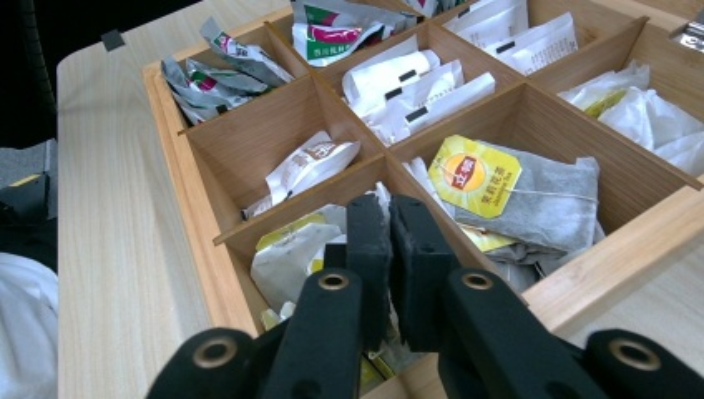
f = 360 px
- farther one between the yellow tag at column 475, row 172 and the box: The box.
